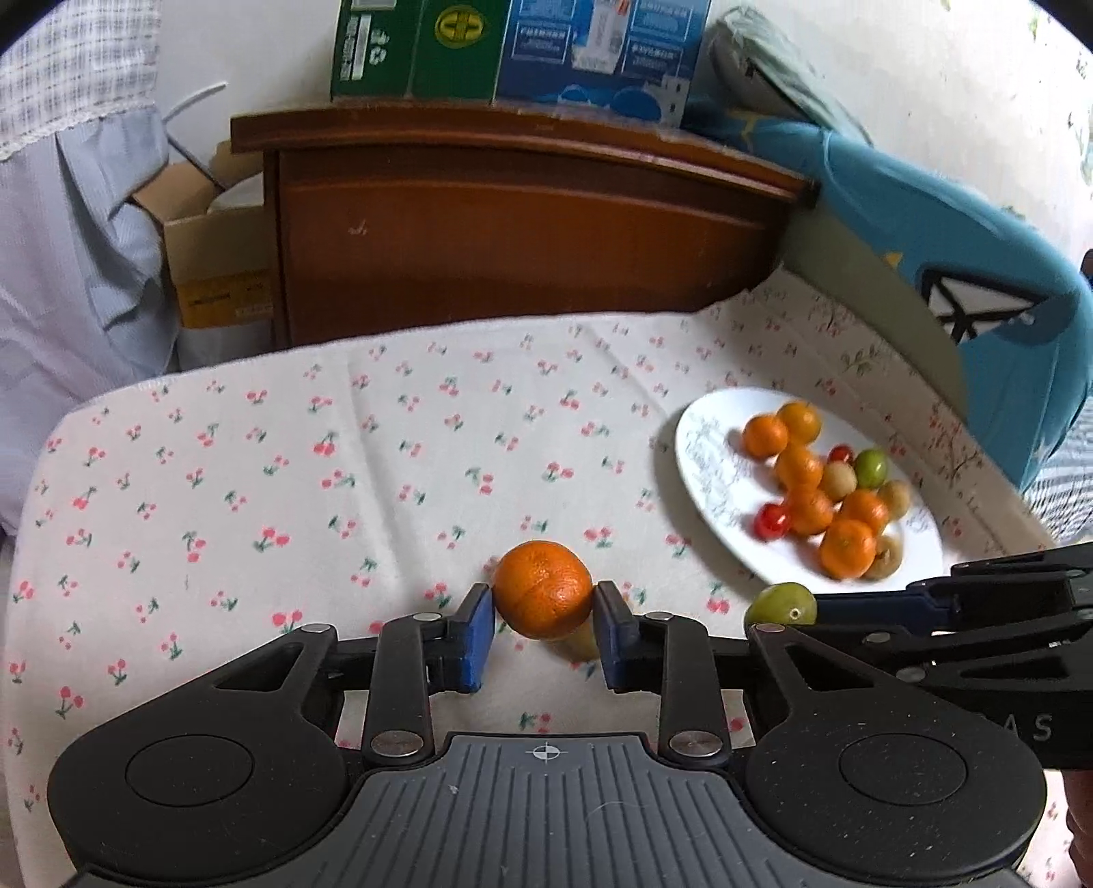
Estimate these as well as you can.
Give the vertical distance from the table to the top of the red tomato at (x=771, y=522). 1.0 inches
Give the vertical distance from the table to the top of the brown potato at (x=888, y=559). 1.3 inches
